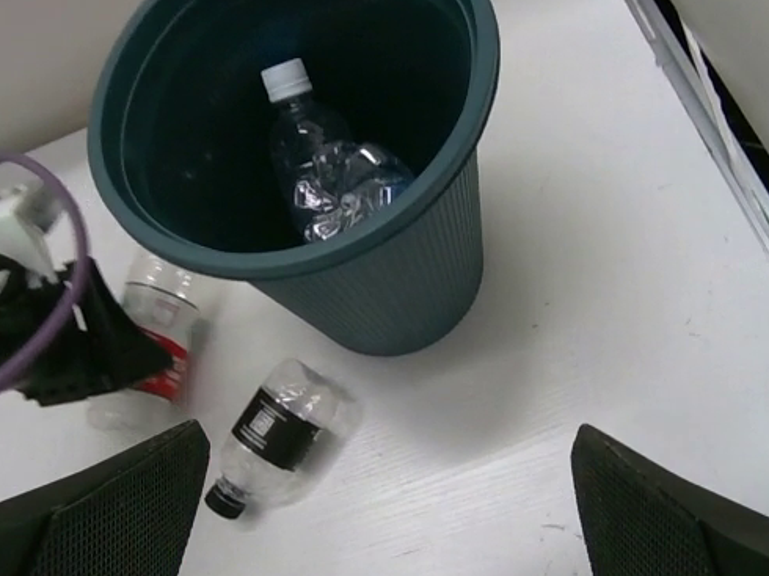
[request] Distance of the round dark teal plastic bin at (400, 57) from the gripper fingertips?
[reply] 33.8 cm
